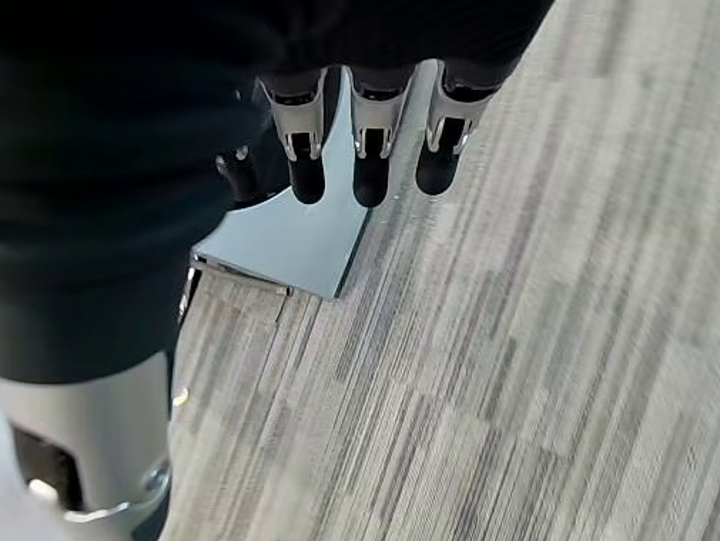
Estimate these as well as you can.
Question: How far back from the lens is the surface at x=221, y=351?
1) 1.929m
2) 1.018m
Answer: 2)

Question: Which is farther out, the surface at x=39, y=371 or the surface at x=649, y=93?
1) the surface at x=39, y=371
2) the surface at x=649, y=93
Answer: 2)

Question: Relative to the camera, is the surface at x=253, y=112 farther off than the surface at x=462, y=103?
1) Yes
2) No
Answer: 2)

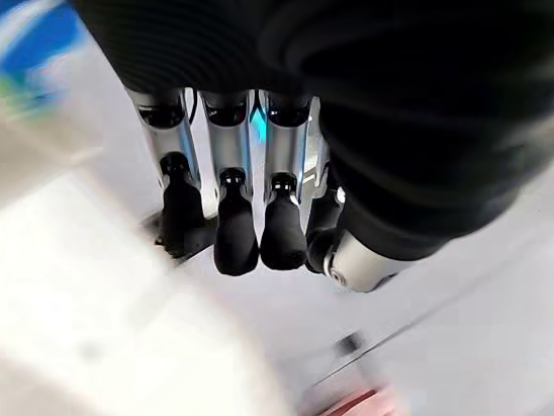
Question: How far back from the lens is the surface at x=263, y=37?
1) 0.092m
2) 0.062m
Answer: 2)

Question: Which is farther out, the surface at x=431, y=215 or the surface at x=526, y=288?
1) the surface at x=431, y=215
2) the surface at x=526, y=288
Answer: 2)

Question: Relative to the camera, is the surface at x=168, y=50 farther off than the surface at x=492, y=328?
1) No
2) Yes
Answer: 1)

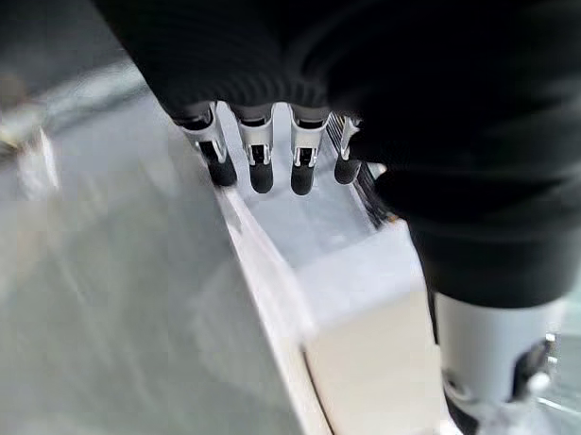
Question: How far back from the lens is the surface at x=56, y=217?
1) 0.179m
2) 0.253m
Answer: 1)

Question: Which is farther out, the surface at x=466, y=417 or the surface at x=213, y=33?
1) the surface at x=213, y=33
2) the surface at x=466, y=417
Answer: 2)

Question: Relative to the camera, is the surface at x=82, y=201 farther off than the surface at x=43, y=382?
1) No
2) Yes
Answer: 2)

